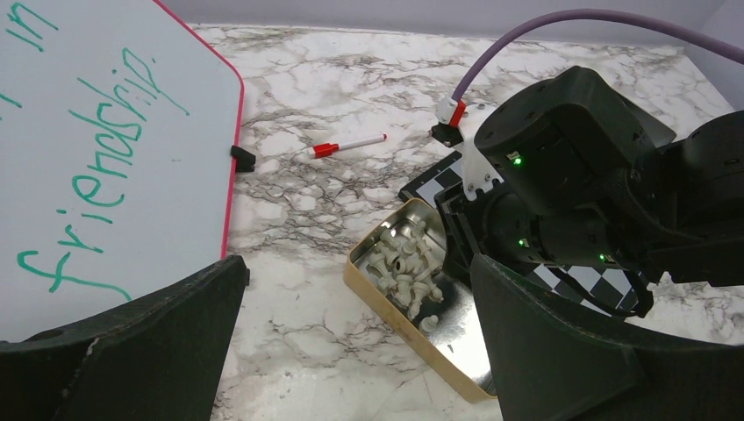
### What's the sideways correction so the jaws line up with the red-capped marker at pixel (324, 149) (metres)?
Left 0.056 m

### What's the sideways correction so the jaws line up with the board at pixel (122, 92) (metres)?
Left 0.218 m

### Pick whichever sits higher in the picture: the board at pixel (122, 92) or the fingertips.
The board at pixel (122, 92)

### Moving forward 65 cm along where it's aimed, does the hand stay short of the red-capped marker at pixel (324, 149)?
No

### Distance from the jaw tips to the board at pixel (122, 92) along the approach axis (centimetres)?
22.1 cm

